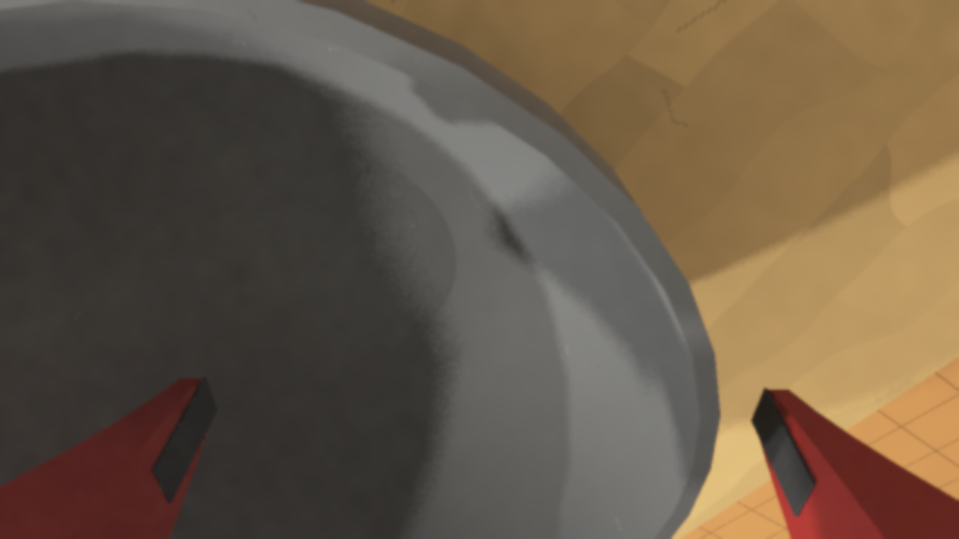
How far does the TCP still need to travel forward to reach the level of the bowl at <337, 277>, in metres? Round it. Approximately 0.04 m.
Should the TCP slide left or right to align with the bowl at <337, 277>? Left.
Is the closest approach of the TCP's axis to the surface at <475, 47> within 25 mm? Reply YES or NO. NO.
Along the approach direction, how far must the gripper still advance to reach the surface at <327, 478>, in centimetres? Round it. Approximately 2 cm.
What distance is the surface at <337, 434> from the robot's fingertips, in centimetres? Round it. Approximately 7 cm.
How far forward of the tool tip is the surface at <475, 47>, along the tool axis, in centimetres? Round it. Approximately 5 cm.
